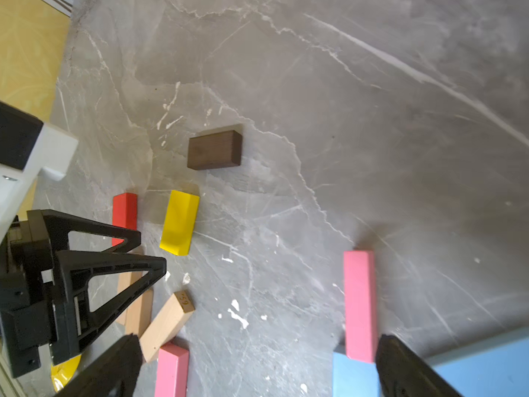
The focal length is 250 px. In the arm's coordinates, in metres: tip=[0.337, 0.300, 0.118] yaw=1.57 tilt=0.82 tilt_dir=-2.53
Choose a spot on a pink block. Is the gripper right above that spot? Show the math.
Pink block: at (358, 305)
Where the gripper would land: (331, 303)
Offset right in the picture ~ 0.023 m
Offset up in the picture ~ 0.004 m
Picture right, in the arm's axes = (cos(yaw), sin(yaw)) = (cos(1.57), sin(1.57)) = (0.001, 1.000)
Picture up, in the arm's axes = (-sin(yaw), cos(yaw)) = (-1.000, 0.001)
Move = offset right * picture right + offset up * picture up = 0.023 * (0.001, 1.000) + 0.004 * (-1.000, 0.001) = (-0.004, 0.023) m
Goal = tip + move = (0.337, 0.300) + (-0.004, 0.023) = (0.333, 0.323) m
Distance to move = sqrt((-0.004)**2 + 0.023**2) = 0.023 m
Lined up (within 0.02 m)? 0.023 >= 0.02, so no
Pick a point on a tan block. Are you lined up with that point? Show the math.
Tan block: at (166, 324)
Where the gripper would land: (331, 303)
Offset right in the picture ~ -0.160 m
Offset up in the picture ~ -0.033 m
Picture right, in the arm's axes = (cos(yaw), sin(yaw)) = (cos(1.57), sin(1.57)) = (0.001, 1.000)
Picture up, in the arm's axes = (-sin(yaw), cos(yaw)) = (-1.000, 0.001)
Move = offset right * picture right + offset up * picture up = -0.160 * (0.001, 1.000) + (-0.033) * (-1.000, 0.001) = (0.033, -0.160) m
Goal = tip + move = (0.337, 0.300) + (0.033, -0.160) = (0.370, 0.140) m
Distance to move = sqrt(0.033**2 + (-0.160)**2) = 0.163 m
Lined up (within 0.02 m)? 0.163 >= 0.02, so no
